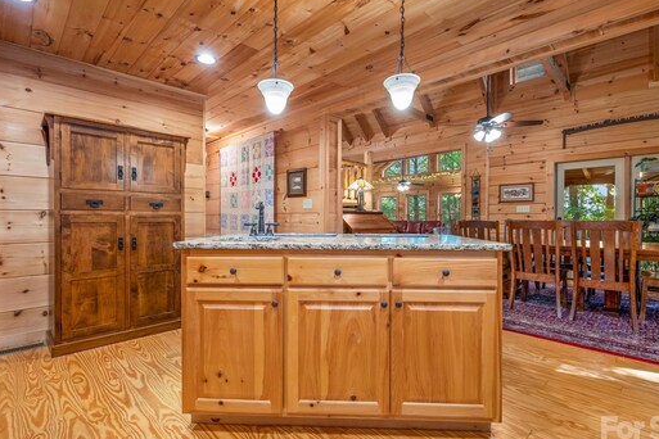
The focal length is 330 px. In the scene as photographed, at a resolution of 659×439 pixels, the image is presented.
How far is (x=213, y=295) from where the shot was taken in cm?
157

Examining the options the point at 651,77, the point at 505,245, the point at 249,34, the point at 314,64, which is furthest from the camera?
the point at 651,77

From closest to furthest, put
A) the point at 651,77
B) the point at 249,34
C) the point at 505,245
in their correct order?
the point at 505,245 → the point at 249,34 → the point at 651,77

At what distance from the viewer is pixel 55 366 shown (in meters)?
2.28

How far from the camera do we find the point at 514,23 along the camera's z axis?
94.3 inches

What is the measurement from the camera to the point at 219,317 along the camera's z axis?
1576 mm

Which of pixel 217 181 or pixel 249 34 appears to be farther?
pixel 217 181

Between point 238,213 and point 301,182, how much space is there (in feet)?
4.71

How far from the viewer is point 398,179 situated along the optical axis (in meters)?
10.3

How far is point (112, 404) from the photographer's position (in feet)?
5.96

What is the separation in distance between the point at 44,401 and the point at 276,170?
3.42 meters

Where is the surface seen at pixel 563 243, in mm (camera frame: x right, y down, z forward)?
(2532, 258, 3642)

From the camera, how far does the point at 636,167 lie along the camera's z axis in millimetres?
4830

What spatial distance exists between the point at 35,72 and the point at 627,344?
17.2 feet

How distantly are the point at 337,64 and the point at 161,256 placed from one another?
236 centimetres

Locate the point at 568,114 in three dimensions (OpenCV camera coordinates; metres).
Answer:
(3.81, -1.67, 5.35)

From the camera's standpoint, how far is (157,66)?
2957 mm

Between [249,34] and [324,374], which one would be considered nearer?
[324,374]

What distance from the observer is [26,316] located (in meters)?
2.65

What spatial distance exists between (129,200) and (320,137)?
2.19m

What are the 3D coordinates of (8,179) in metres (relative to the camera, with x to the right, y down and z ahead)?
(-2.54, -0.32, 2.54)

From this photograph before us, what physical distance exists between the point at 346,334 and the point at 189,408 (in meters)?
0.86
